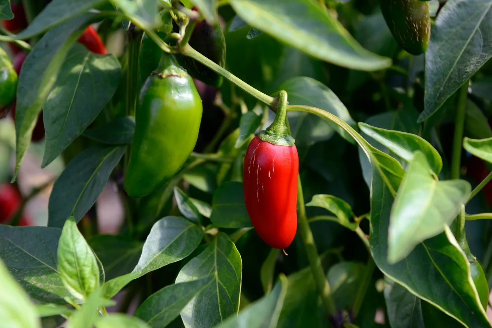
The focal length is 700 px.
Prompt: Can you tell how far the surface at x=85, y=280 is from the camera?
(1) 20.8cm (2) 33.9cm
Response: (2) 33.9cm

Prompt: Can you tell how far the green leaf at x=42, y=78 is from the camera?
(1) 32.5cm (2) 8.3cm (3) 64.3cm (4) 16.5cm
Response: (1) 32.5cm

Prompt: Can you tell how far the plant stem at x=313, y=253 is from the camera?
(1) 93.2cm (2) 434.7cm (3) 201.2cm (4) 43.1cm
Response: (4) 43.1cm

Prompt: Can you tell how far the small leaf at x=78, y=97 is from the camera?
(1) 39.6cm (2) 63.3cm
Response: (1) 39.6cm

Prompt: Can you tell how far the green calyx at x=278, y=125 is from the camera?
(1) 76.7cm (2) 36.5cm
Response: (2) 36.5cm

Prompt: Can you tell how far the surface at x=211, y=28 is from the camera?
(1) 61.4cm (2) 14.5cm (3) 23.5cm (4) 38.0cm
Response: (4) 38.0cm

